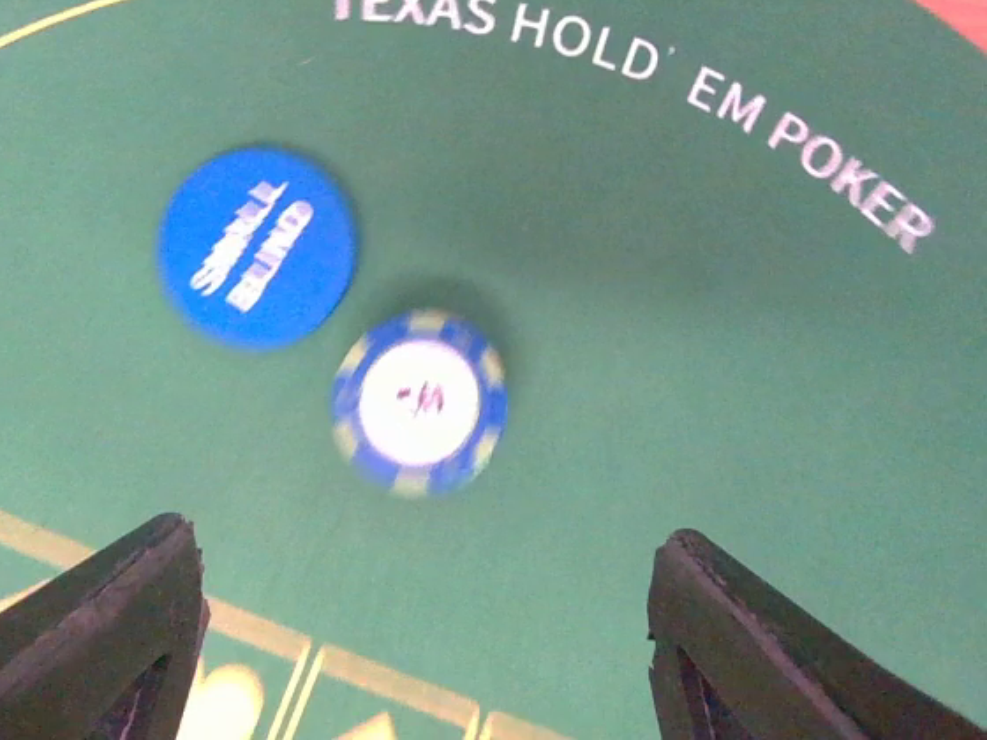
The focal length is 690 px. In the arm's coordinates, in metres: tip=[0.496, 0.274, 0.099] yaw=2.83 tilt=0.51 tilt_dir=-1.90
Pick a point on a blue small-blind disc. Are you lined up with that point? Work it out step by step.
Blue small-blind disc: at (256, 242)
Where the gripper would land: (429, 483)
Gap right in the image: about -0.042 m
Gap up in the image: about 0.055 m
Image right, in the arm's axes = (cos(yaw), sin(yaw)) = (cos(2.83), sin(2.83)) = (-0.952, 0.307)
Image up, in the arm's axes = (-sin(yaw), cos(yaw)) = (-0.307, -0.952)
Move = gap right * image right + gap up * image up = -0.042 * (-0.952, 0.307) + 0.055 * (-0.307, -0.952) = (0.023, -0.065) m
Goal = tip + move = (0.496, 0.274) + (0.023, -0.065) = (0.519, 0.209) m
Distance to move = sqrt(0.023^2 + (-0.065)^2) = 0.069 m
Lined up (within 0.02 m)? 0.069 >= 0.02, so no
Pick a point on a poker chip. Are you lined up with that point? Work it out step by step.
Poker chip: at (420, 404)
Where the gripper would land: (429, 483)
Gap right in the image: about -0.002 m
Gap up in the image: about 0.017 m
Image right, in the arm's axes = (cos(yaw), sin(yaw)) = (cos(2.83), sin(2.83)) = (-0.952, 0.307)
Image up, in the arm's axes = (-sin(yaw), cos(yaw)) = (-0.307, -0.952)
Move = gap right * image right + gap up * image up = -0.002 * (-0.952, 0.307) + 0.017 * (-0.307, -0.952) = (-0.003, -0.017) m
Goal = tip + move = (0.496, 0.274) + (-0.003, -0.017) = (0.493, 0.257) m
Distance to move = sqrt((-0.003)^2 + (-0.017)^2) = 0.017 m
Lined up (within 0.02 m)? 0.017 < 0.02, so yes
